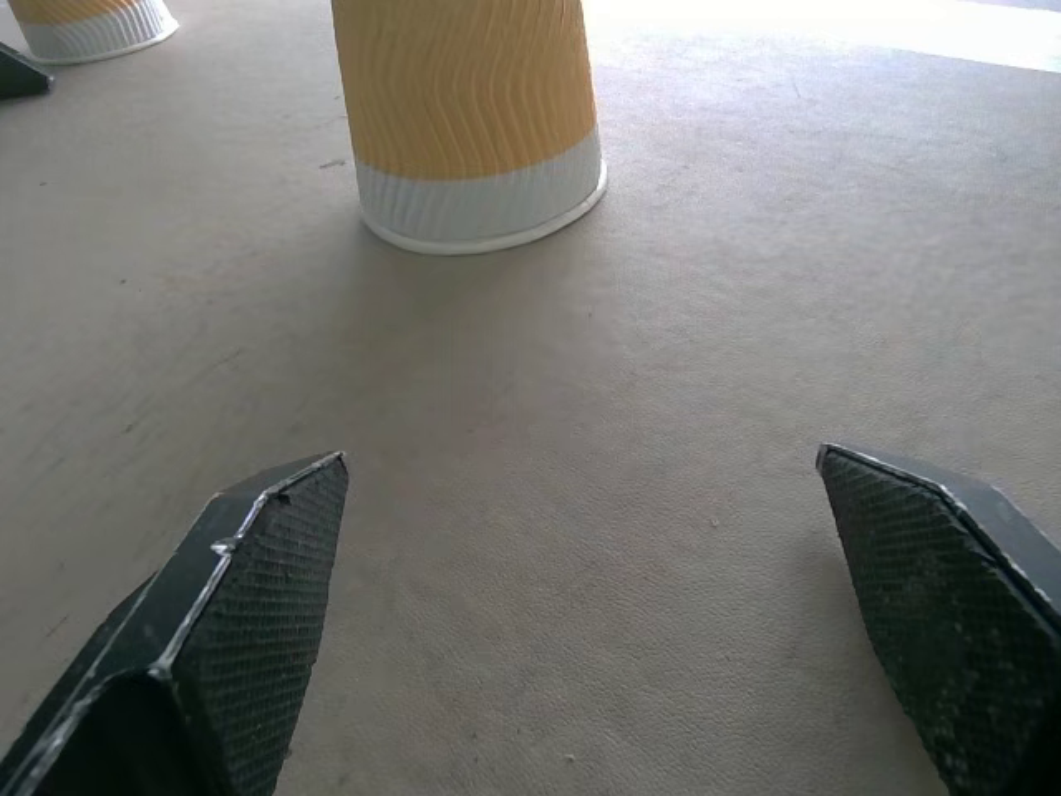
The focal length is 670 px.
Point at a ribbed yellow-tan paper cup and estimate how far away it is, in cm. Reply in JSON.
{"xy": [469, 92], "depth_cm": 15.5}
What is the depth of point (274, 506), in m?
0.077
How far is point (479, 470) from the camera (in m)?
0.126
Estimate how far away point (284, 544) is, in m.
0.078
